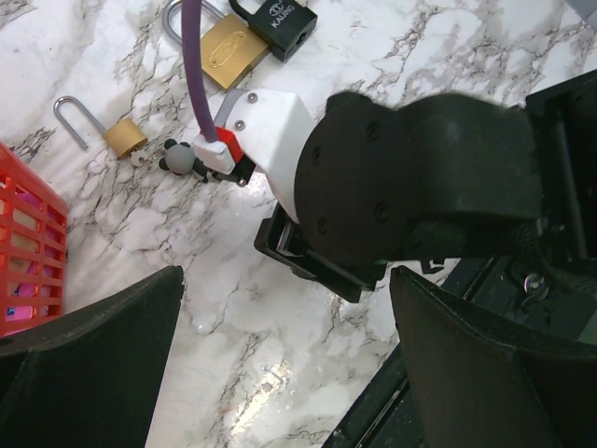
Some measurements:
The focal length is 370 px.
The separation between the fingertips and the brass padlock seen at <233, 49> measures 11 inches.
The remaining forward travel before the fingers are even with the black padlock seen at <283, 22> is 12 inches.
